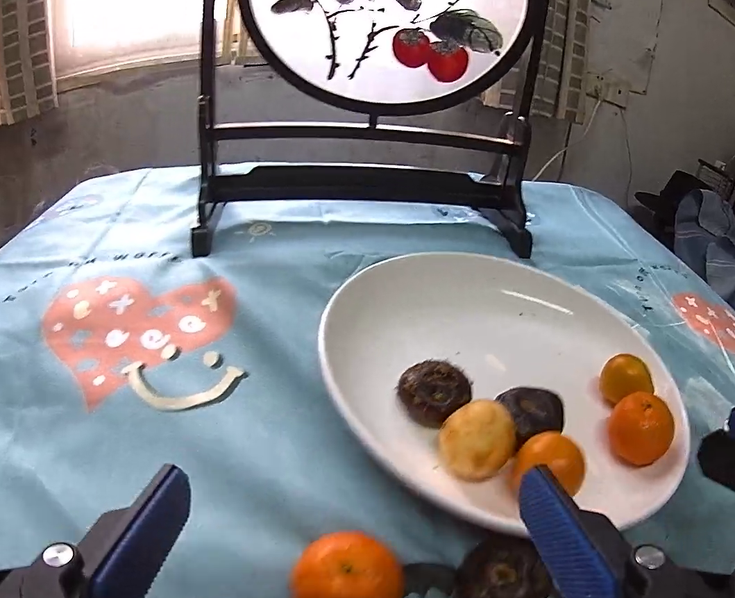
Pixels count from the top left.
- i need the depth for the white plate at [423, 310]
- About 32.3cm.
- Which one is more in the foreground, point [331, 427] or the black-framed round screen at [388, 5]?
- Point [331, 427].
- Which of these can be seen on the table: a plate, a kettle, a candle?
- Plate
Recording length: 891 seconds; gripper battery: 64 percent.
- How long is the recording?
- 891 seconds
- Camera distance of point [288, 460]?
- About 20.9cm.
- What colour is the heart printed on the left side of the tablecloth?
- The heart is a coral pink colour.
- In this picture, how far from the camera is the tangerine at [348, 581]?
- About 13.3cm.
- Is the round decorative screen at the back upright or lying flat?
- Upright
